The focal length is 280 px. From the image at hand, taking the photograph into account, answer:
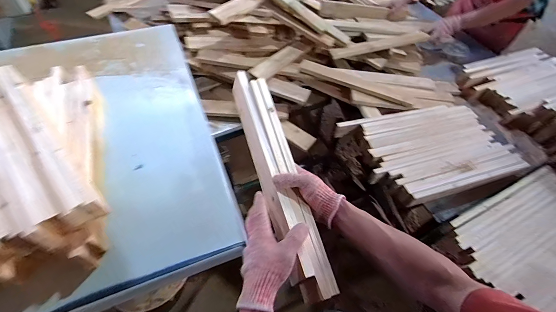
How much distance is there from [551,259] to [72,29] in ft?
8.889

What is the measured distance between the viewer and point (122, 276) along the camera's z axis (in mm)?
580

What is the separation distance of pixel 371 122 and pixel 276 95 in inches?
15.42

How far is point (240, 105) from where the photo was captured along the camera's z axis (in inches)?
27.03

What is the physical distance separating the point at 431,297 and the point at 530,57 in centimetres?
144.3

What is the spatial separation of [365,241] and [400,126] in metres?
0.721

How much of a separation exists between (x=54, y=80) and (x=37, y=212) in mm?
455

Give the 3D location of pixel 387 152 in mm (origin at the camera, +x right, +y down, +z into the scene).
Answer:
(396, -11, 1012)

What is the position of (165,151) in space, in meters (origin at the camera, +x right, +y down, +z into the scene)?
(-0.292, -0.011, 0.725)

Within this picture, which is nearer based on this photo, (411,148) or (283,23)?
(411,148)

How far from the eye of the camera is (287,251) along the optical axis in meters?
0.445

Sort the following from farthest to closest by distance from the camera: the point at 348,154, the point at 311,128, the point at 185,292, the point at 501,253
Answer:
1. the point at 348,154
2. the point at 311,128
3. the point at 185,292
4. the point at 501,253

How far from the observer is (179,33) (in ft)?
3.882

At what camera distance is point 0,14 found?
1.547 meters

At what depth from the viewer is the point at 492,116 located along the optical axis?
48.13 inches

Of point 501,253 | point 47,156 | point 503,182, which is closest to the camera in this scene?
point 47,156

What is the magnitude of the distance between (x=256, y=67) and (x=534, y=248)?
3.587 ft

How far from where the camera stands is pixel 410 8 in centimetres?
162.8

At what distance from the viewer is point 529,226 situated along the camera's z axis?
2.823 feet

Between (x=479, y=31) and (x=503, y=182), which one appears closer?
(x=503, y=182)

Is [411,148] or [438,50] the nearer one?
[411,148]

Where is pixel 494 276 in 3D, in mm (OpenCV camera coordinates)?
(598, 335, 773)

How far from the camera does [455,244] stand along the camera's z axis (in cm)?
82.7
